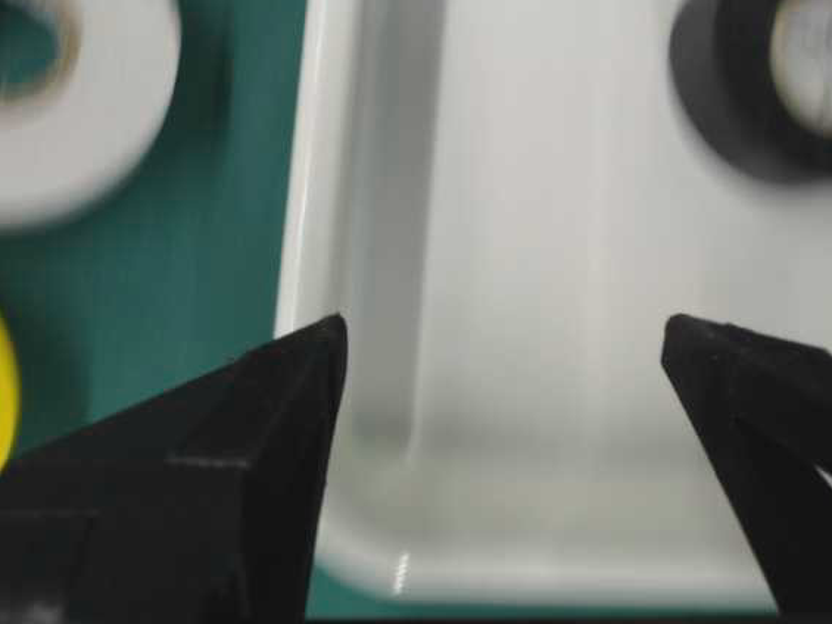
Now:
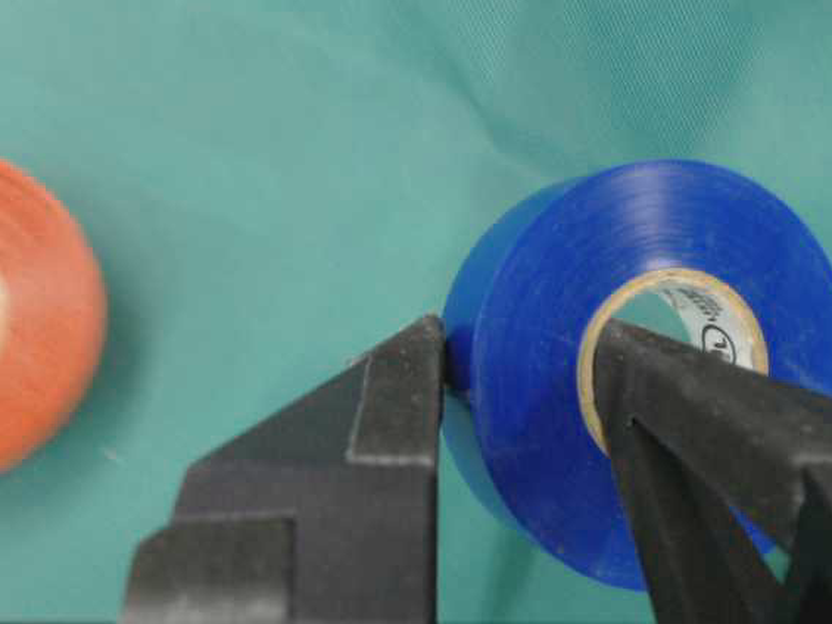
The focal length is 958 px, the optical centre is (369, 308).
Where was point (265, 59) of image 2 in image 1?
out of view
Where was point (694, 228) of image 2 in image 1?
out of view
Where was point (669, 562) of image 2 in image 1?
on the gripper
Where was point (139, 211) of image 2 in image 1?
out of view
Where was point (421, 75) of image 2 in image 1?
out of view
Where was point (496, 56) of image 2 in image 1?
out of view
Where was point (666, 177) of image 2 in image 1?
out of view
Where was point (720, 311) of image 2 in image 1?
out of view
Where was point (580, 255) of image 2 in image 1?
out of view
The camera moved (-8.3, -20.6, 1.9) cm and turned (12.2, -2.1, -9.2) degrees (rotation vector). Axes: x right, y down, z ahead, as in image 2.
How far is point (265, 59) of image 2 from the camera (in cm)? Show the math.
Same point in image 1: out of view, so can't triangulate
Depth: about 24.8 cm
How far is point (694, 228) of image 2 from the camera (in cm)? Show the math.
Same point in image 1: out of view, so can't triangulate
Depth: about 15.9 cm
